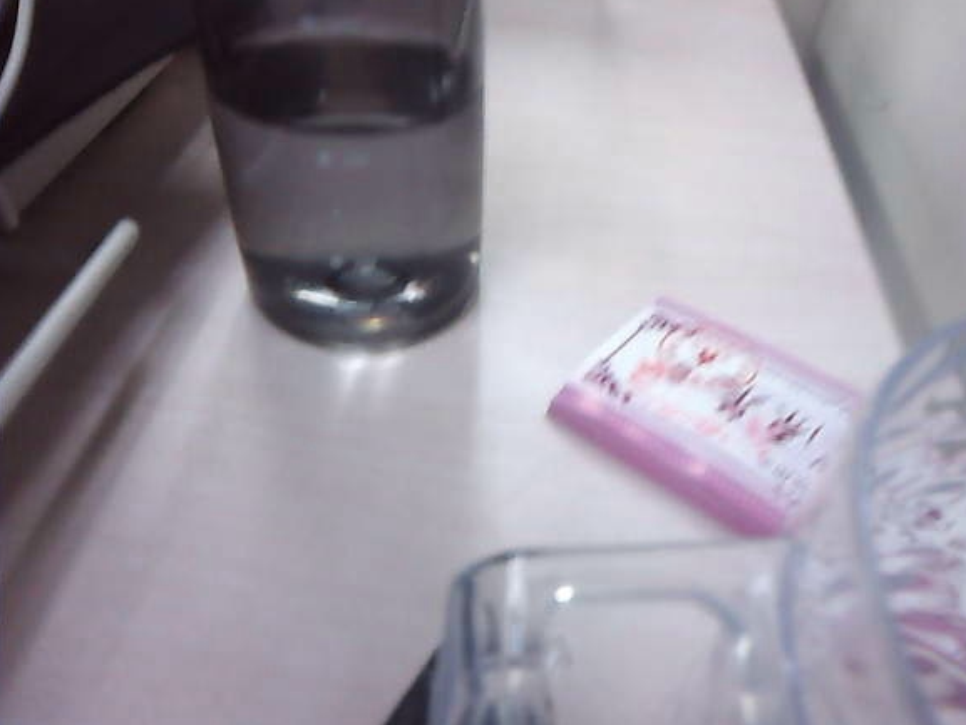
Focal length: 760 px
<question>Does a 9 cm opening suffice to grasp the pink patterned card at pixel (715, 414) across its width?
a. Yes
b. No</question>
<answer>a.</answer>
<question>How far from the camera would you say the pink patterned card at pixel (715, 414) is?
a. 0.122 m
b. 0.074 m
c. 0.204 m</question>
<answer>c.</answer>
